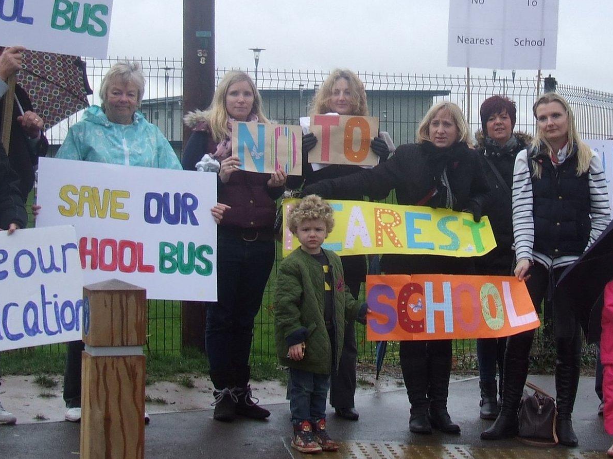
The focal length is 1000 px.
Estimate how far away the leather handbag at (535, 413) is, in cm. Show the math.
Edge pixels: (531, 383), (531, 442)
Actual span ≈ 34.6 cm
Span in pixels = 442 − 383 = 59 px
Depth = focal length × actual span / span in pixels = 1000 × 34.6 / 59 = 586.4 cm
